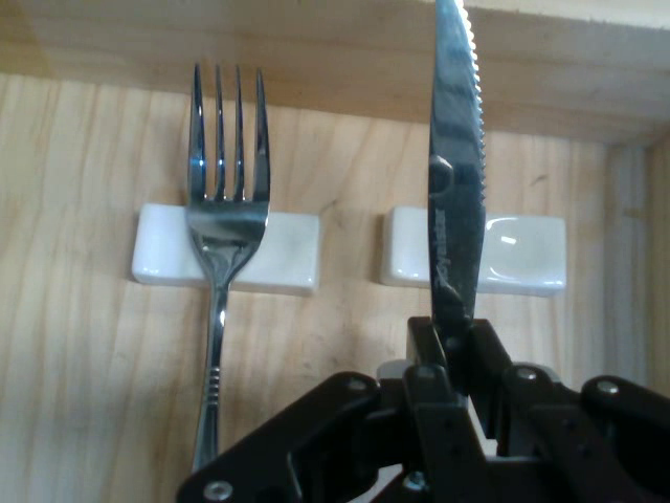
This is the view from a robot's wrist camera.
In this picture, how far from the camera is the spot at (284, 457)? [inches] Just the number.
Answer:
4.3
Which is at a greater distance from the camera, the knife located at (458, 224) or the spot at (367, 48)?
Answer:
spot at (367, 48)
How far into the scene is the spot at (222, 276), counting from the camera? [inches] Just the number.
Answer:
9.9
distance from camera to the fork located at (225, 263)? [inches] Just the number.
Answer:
9.9
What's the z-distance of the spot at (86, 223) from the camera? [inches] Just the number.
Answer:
10.7
